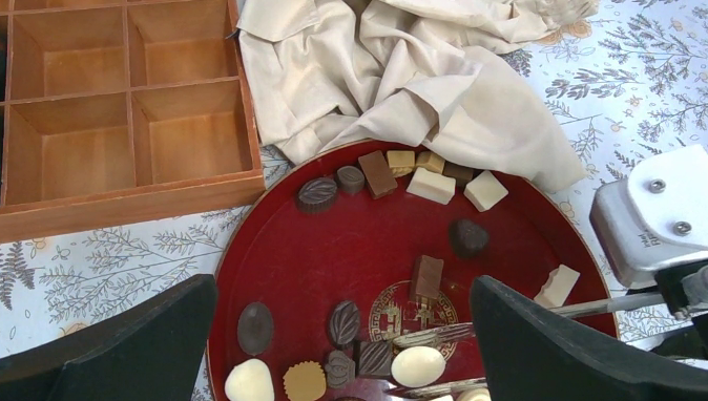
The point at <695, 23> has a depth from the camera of 0.51 m.
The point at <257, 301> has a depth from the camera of 0.32 m.
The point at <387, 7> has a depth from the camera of 0.40 m.
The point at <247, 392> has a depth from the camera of 0.29 m.
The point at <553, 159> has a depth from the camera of 0.37 m.
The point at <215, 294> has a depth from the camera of 0.15 m.
